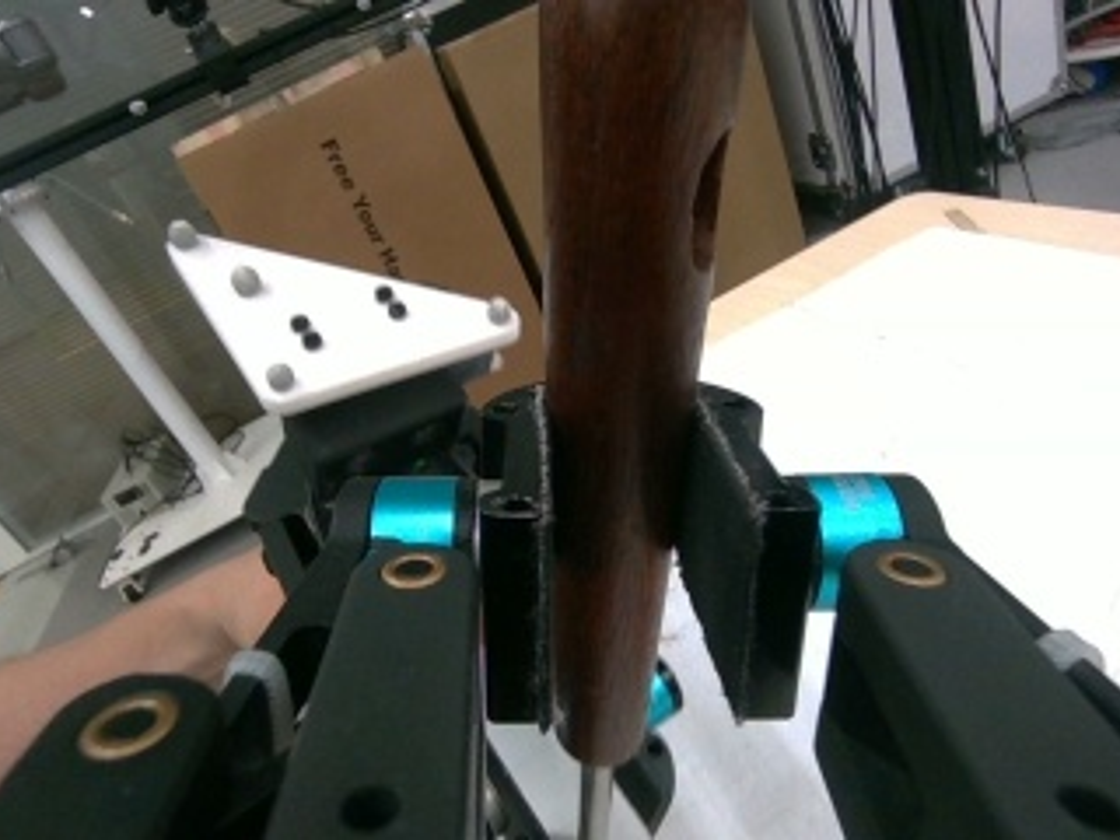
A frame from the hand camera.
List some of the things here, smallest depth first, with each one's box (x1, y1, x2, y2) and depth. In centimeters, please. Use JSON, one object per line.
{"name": "white triangular marker plate", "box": [168, 234, 522, 416], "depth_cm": 17.1}
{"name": "cardboard box", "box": [438, 7, 805, 294], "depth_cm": 182.7}
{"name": "cardboard box", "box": [178, 46, 542, 402], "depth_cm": 183.9}

